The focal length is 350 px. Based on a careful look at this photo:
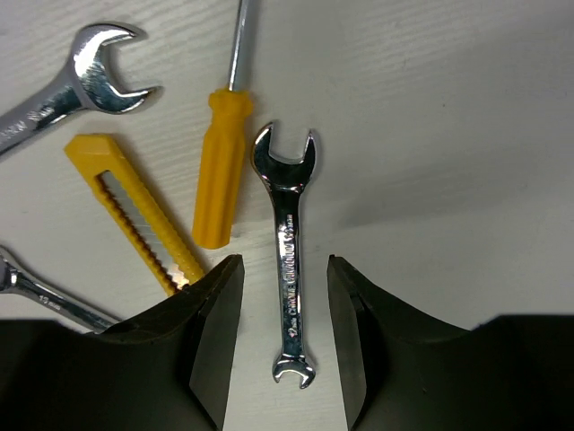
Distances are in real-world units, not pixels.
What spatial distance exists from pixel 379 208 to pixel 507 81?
0.069m

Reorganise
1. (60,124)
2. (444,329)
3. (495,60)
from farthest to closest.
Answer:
(60,124) → (495,60) → (444,329)

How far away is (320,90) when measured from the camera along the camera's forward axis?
0.141 m

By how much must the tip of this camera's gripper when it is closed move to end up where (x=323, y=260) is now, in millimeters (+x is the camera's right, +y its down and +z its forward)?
(19, 2, 24)

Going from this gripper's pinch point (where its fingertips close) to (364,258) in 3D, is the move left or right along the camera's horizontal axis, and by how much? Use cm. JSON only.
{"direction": "right", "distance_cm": 3.9}

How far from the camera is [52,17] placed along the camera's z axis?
0.455 feet

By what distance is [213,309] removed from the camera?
9.8 cm

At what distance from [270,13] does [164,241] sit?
108 mm

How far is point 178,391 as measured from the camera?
0.225 feet

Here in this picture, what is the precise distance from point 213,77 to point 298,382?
17.2cm

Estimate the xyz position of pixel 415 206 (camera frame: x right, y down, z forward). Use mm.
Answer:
(59, -4, 158)

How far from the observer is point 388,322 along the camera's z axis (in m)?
0.075

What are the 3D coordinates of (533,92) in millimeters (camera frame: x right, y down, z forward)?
(97, -47, 135)

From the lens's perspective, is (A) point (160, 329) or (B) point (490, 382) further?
(A) point (160, 329)

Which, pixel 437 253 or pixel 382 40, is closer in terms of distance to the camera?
pixel 382 40

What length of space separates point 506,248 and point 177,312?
0.493 feet

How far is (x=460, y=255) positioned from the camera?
16.6 centimetres

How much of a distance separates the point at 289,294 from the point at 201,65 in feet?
0.371

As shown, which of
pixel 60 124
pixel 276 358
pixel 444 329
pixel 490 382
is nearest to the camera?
pixel 490 382

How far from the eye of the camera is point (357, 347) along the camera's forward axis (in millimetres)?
89

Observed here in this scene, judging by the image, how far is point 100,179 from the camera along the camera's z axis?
16.0 centimetres

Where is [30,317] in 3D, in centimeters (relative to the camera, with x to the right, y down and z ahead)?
(-14.8, 6.0, 20.4)

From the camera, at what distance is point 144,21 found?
0.136 meters

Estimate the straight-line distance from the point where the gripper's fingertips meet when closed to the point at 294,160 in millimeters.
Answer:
44

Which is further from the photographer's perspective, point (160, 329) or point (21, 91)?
point (21, 91)

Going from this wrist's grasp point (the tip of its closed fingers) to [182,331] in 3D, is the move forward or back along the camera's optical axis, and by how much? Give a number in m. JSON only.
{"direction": "back", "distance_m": 0.077}

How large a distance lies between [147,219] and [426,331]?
0.133 m
